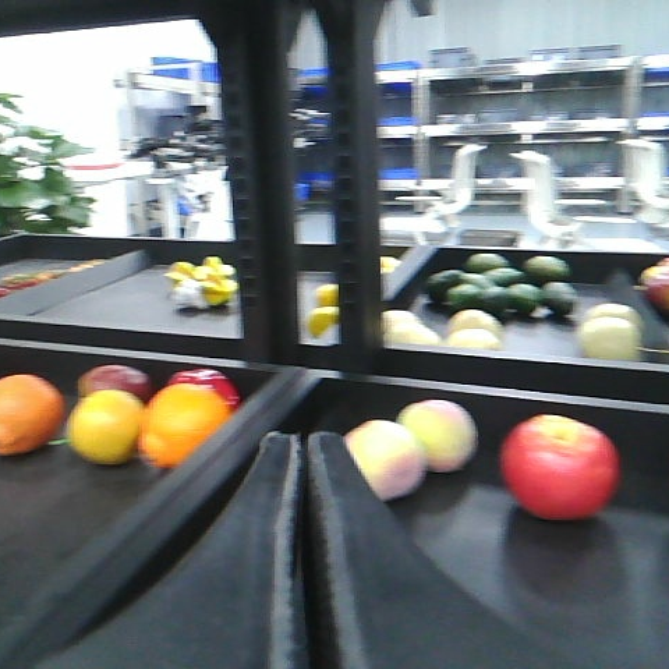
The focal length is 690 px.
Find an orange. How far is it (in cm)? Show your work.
Pixel: (16, 414)
Endpoints: (11, 375), (20, 454)
Span in pixels = sqrt((20 - 11)^2 + (454 - 375)^2) = 80 px
Real span: about 9.1 cm
Distance from the camera = focal length * real span / span in pixels = 690 * 9.1 / 80 = 78.5 cm
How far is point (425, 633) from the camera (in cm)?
6.3
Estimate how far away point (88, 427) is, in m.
0.740
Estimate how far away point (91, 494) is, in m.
0.716
